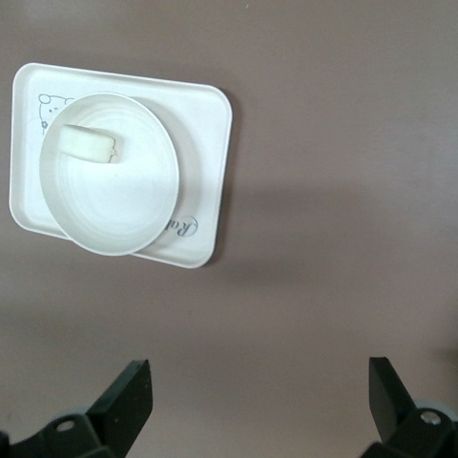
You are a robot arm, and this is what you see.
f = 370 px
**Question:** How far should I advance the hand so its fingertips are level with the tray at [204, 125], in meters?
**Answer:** That'd be 0.296 meters.

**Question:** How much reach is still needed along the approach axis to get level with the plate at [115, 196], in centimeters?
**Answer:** Still 32.8 centimeters.

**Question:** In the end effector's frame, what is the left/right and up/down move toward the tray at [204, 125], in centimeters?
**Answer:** The gripper should go 8.2 centimeters left and 15.2 centimeters up.

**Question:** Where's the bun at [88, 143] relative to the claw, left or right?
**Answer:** From what I can see, left.

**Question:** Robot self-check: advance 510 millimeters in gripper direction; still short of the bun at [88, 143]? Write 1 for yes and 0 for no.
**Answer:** 0

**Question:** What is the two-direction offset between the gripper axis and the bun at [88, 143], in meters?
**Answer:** To center the bun at [88, 143] on the tool axis, the gripper moves 0.231 meters left and 0.133 meters up.

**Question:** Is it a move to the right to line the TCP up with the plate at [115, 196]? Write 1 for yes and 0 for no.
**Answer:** 0

